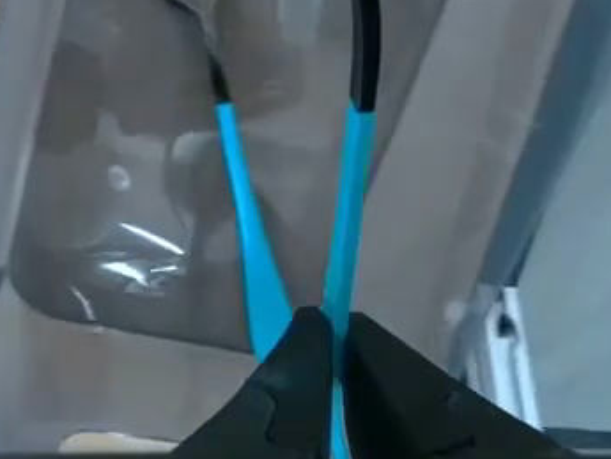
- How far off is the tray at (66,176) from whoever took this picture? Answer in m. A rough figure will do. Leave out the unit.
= 0.20
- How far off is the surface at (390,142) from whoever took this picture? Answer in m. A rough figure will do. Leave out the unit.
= 0.22
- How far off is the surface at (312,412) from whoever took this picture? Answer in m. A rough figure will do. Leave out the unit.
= 0.07
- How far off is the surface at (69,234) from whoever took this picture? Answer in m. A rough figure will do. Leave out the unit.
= 0.20
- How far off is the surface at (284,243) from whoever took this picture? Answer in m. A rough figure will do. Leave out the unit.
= 0.23
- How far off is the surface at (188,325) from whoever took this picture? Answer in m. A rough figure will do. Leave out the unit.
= 0.23
